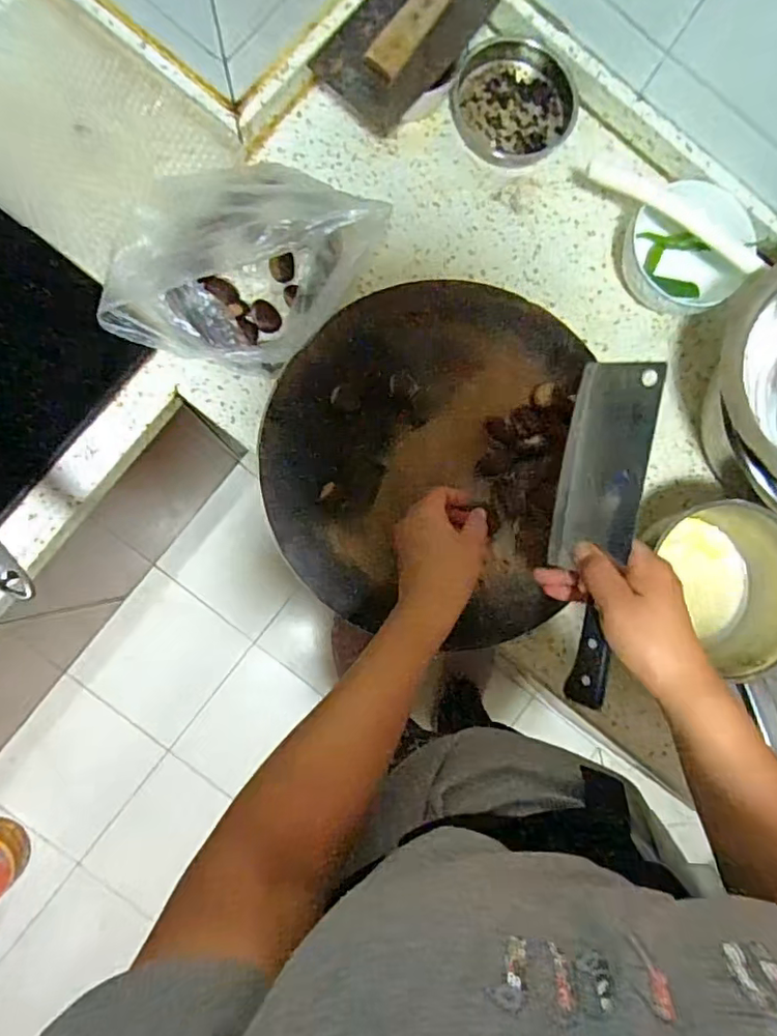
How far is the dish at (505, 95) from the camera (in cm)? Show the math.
Opposite edges: (513, 38), (513, 168)
Actual span: about 14.1 cm
Span in pixels = 168 - 38 = 130 px
Focal length: about 580 px
Distance from the camera = focal length * actual span / span in pixels = 580 * 14.1 / 130 = 62.9 cm
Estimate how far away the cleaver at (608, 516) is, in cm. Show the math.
Opposite edges: (626, 363), (564, 694)
Actual span: about 27.1 cm
Span in pixels = sqrt((626 - 564)^2 + (694 - 363)^2) = 337 px
Distance from the camera = focal length * actual span / span in pixels = 580 * 27.1 / 337 = 46.6 cm
